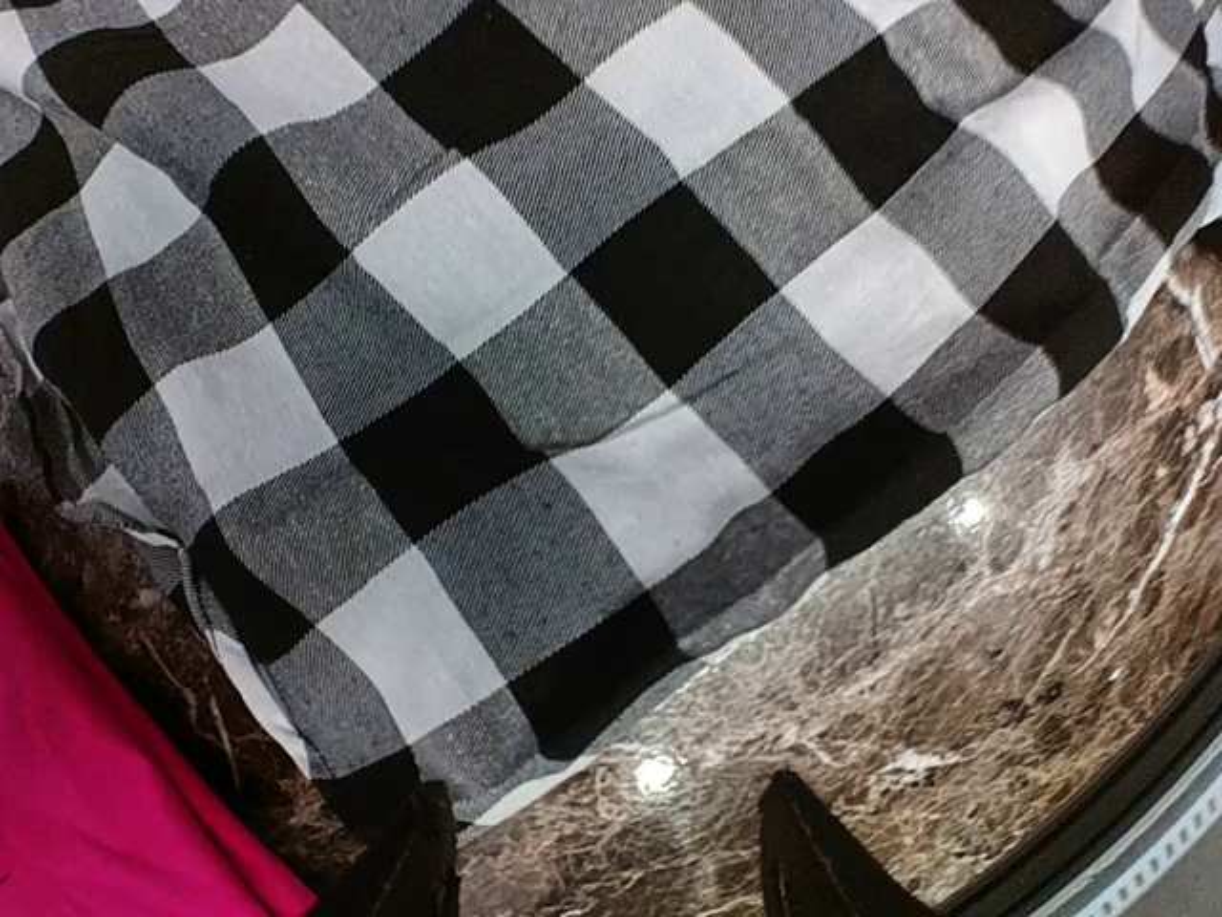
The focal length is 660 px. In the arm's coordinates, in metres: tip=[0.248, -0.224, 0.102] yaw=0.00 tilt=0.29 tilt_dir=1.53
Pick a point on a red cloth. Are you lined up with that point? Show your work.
Red cloth: pixel (111, 830)
Where the gripper would land: (605, 662)
Gap right in the picture: about -0.165 m
Gap up in the picture: about -0.072 m
Picture right, in the arm's axes = (cos(yaw), sin(yaw)) = (cos(0.00), sin(0.00)) = (1.000, 0.000)
Picture up, in the arm's axes = (-sin(yaw), cos(yaw)) = (0.000, 1.000)
Move = gap right * picture right + gap up * picture up = -0.165 * (1.000, 0.000) + (-0.072) * (0.000, 1.000) = (-0.165, -0.072) m
Target = tip + move = (0.248, -0.224) + (-0.165, -0.072) = (0.083, -0.296) m
Length of the move = sqrt((-0.165)^2 + (-0.072)^2) = 0.180 m
Lined up (within 0.02 m)? 0.180 >= 0.02, so no
